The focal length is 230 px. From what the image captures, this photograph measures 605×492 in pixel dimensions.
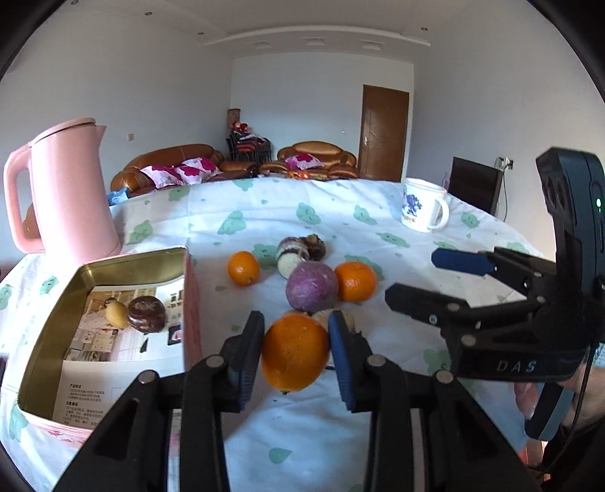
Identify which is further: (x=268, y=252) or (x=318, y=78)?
(x=318, y=78)

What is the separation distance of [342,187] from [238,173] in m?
2.908

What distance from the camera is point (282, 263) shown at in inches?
10.16

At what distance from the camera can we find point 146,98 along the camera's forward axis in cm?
196.6

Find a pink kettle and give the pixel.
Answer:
(68, 197)

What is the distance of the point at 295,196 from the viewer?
1.492 feet

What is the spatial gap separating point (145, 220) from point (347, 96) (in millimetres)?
4397

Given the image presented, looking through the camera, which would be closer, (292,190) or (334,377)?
(334,377)

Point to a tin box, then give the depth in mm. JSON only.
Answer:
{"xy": [132, 261], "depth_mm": 213}

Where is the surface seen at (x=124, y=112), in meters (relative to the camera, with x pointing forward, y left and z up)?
(1.727, 2.020, 1.722)

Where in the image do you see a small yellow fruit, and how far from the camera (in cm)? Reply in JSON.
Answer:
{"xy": [116, 313], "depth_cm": 16.3}

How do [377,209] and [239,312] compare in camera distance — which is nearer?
[239,312]

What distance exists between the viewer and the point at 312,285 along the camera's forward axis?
0.191 m

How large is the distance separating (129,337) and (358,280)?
9.05 inches

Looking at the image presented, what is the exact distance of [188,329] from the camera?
142 millimetres

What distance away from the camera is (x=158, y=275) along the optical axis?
0.768ft

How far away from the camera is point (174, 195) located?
395 millimetres

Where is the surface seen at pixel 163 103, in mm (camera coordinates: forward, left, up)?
(2267, 1836, 2155)

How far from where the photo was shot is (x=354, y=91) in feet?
10.951

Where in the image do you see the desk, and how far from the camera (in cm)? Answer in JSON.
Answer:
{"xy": [378, 235], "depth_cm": 38.7}

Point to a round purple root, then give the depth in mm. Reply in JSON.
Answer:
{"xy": [311, 288], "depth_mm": 191}

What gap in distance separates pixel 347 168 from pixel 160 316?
3646mm
